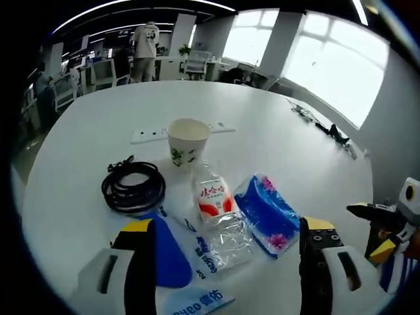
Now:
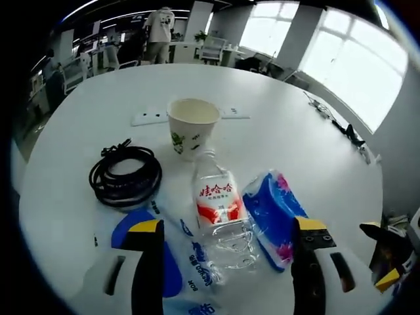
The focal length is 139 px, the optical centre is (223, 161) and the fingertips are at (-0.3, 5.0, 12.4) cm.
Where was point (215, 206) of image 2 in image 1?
[213, 203]
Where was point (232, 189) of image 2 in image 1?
[225, 189]
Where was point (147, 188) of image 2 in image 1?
[154, 196]
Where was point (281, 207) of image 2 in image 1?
[268, 203]
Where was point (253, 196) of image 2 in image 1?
[243, 196]
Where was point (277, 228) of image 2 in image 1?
[267, 222]
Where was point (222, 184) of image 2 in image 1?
[217, 186]
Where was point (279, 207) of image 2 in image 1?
[267, 203]
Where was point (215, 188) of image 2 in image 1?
[211, 189]
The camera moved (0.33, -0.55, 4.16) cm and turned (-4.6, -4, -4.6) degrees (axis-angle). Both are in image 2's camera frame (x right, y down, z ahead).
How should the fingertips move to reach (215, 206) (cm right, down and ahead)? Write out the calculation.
Same point in image 1: (213, 203)
Lens distortion: small
With the camera's turn undone = (213, 203) rotated by (4.6, 4, 4.6) degrees = (220, 190)
Shift in y = 190 - 206 = -16 px
Pixels from centre = 190 - 161 = 29 px
Depth = (focal length * move down - pixels from centre * move ahead) / shift = (139 * (-0.55) - 29 * 4.16) / (-16) = (-76.45 - 120.64) / (-16) = -197.09 / (-16) = 12.3 cm
Right of the camera = (x - centre x) * depth / focal length = (215 - 223) * 12.3 / 139 = -0.7 cm
Down from the camera = (y - centre y) * depth / focal length = (206 - 161) * 12.3 / 139 = 4.0 cm
Offset = (right, down, depth) - fingertips = (-0.7, 4.0, 12.3) - (-0.3, 5.0, 12.4) = (-0.4, -1.0, -0.1) cm
Would the fingertips close on that exact spot? yes
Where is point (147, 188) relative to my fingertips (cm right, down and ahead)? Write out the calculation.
Same point in image 1: (154, 196)
Lens distortion: large, but it has little effect on this depth
With the camera's turn undone = (154, 196) rotated by (4.6, 4, 4.6) degrees = (165, 178)
Shift in x = 165 - 147 = 18 px
Pixels from centre = 165 - 223 = -58 px
Depth = (focal length * move right - pixels from centre * move ahead) / shift = (139 * 0.33 - (-58) * 4.16) / 18 = (45.87 - (-241.28)) / 18 = 287.15 / 18 = 16.0 cm
Right of the camera ≈ -10.1 cm
Down from the camera ≈ 3.5 cm
Offset = (right, down, depth) - fingertips = (-10.1, 3.5, 16.0) - (-0.3, 5.0, 12.4) = (-9.8, -1.5, 3.6) cm
Would the fingertips close on that exact spot? no
